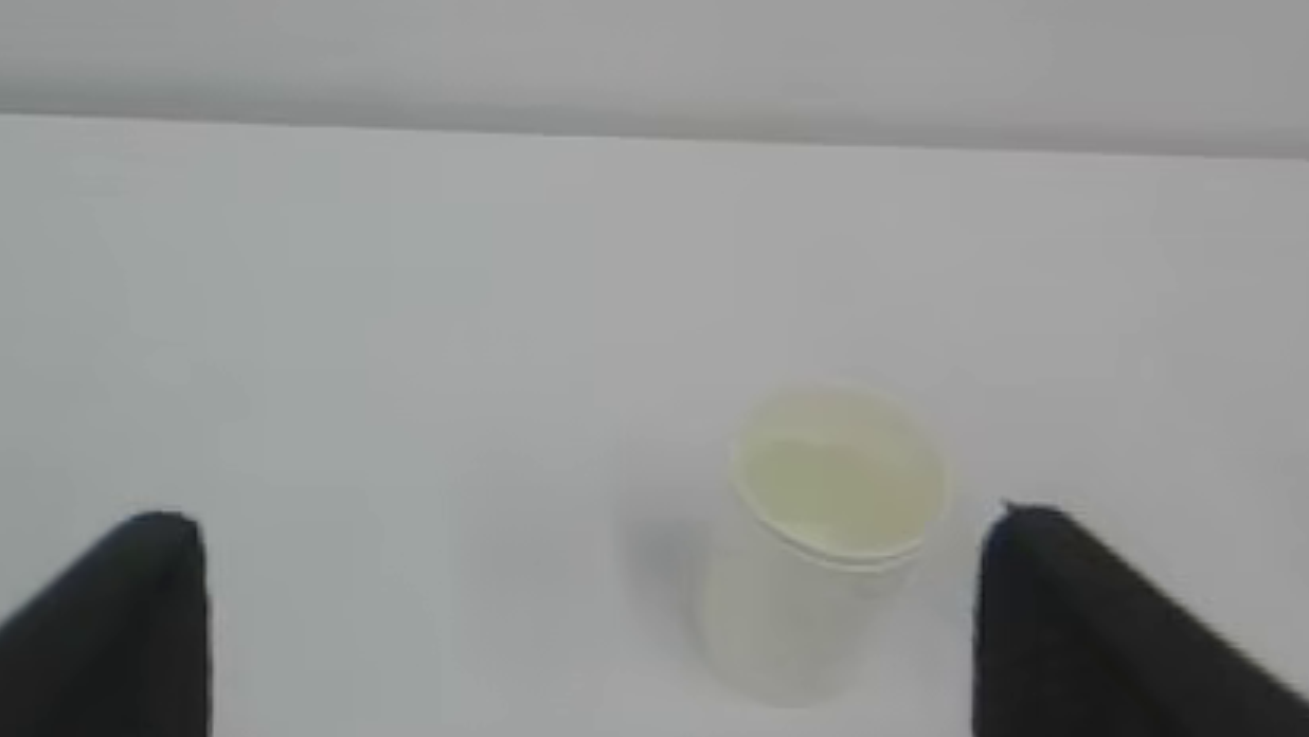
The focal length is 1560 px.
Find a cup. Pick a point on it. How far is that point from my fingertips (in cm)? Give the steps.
Where the fingertips would meet: at (598, 626), depth ≈ 12.0 cm
Cup: at (840, 487), depth ≈ 47.8 cm
Forward = object depth - fingertip depth = 47.8 - 12.0 = 35.8 cm
Right of the fingertips ≈ 8.1 cm
Down from the fingertips ≈ 5.2 cm
Distance = √(forward² + right² + down²) = √(35.8² + 8.1² + 5.2²) = 37.1 cm
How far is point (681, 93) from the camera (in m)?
0.74
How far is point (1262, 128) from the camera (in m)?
0.79
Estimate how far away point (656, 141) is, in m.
0.72
